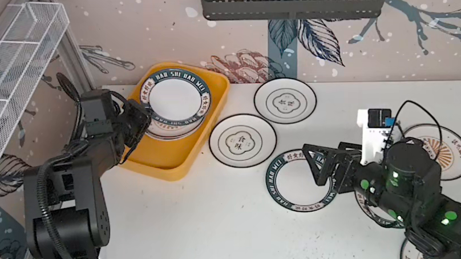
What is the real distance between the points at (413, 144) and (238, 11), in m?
0.52
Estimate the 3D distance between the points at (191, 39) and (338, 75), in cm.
44.4
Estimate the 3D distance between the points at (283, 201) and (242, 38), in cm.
46.6
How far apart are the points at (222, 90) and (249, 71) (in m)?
0.14
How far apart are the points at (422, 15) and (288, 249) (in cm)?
69.2
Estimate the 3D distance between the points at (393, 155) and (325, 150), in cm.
11.8
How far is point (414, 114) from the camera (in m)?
1.17
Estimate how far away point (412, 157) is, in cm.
57.0
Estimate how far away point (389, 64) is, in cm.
122.3
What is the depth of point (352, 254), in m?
0.91
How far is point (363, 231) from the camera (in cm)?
94.4
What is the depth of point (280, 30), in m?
1.14
